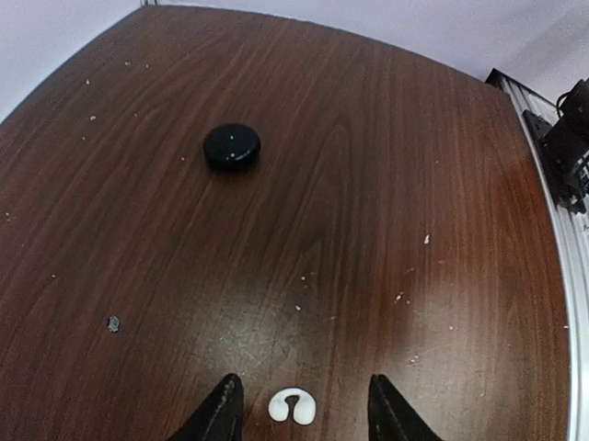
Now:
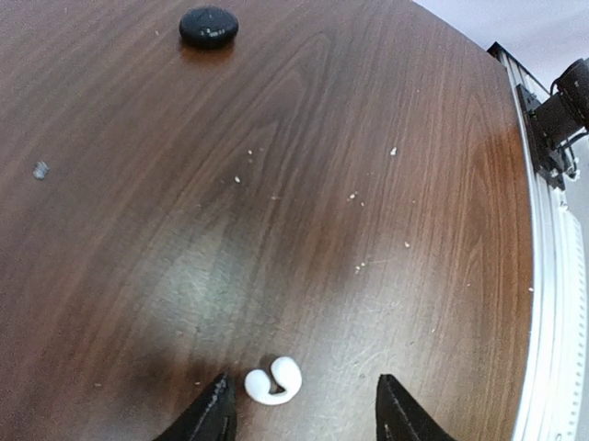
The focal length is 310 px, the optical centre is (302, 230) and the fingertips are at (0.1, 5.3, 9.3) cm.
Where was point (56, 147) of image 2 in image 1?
[121, 299]
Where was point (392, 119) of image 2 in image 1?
[420, 204]
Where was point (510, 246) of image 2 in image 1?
[542, 293]
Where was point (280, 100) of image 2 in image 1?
[317, 215]
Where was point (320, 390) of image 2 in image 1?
out of view
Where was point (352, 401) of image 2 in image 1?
out of view
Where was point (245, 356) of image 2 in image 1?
out of view
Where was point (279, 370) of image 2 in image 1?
out of view
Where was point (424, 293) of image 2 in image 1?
[471, 366]
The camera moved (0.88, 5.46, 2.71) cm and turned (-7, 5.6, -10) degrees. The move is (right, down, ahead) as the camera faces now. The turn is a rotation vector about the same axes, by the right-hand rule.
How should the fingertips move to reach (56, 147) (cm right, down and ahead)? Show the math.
Match in image 1: (121, 299)
Lens distortion: too large to triangulate
Estimated depth ≈ 15.1 cm
Right of the camera ≈ -15.8 cm
Down from the camera ≈ -5.3 cm
From the fingertips = (right, down, depth) - fingertips = (-15.8, -5.3, 15.1) - (0.1, 5.3, 9.3) = (-15.9, -10.6, 5.8) cm
If I closed now, would that point be between the fingertips? no
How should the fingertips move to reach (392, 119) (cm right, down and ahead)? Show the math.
Match in image 1: (420, 204)
Lens distortion: too large to triangulate
Estimated depth ≈ 24.4 cm
Right of the camera ≈ 7.6 cm
Down from the camera ≈ -9.3 cm
From the fingertips = (right, down, depth) - fingertips = (7.6, -9.3, 24.4) - (0.1, 5.3, 9.3) = (7.5, -14.6, 15.1) cm
If I closed now, would that point be between the fingertips? no
